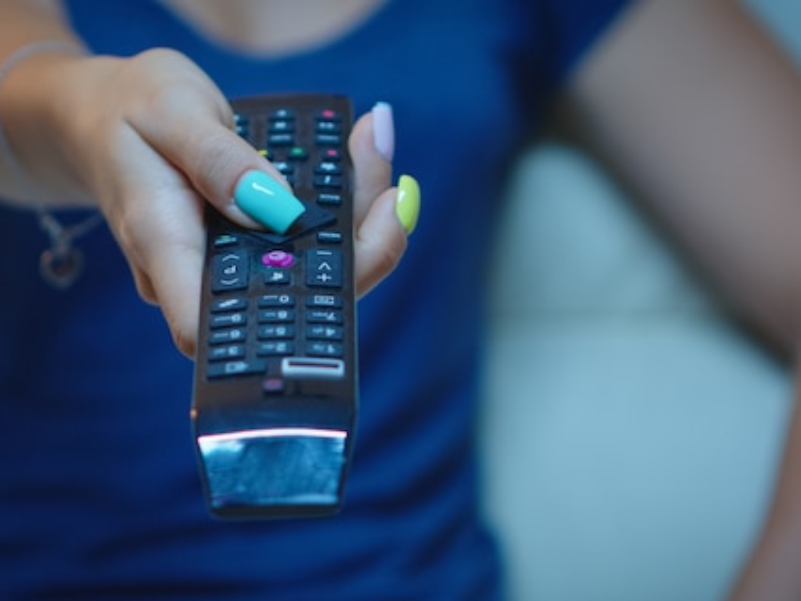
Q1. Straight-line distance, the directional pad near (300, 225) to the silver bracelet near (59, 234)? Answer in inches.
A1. 6 inches

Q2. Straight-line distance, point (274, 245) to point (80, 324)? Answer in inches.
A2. 9 inches

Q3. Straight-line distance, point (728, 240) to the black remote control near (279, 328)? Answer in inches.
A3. 15 inches

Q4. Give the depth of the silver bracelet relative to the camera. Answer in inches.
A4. 29 inches

